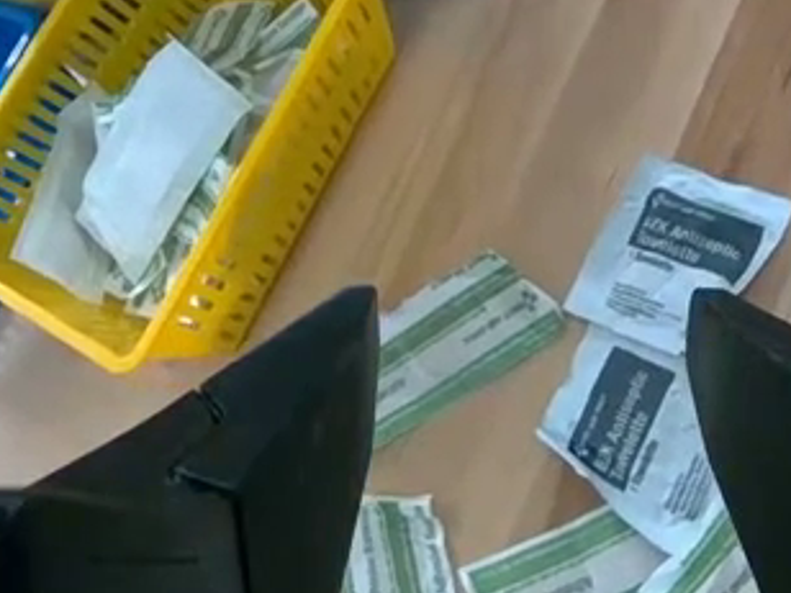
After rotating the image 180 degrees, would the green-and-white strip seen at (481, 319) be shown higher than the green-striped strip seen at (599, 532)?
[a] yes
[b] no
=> [b] no
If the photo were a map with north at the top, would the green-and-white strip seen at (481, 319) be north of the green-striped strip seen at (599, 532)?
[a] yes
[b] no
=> [a] yes
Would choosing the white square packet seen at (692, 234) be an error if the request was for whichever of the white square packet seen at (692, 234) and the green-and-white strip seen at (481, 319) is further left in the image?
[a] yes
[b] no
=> [a] yes
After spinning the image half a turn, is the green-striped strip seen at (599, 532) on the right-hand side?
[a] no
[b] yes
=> [a] no
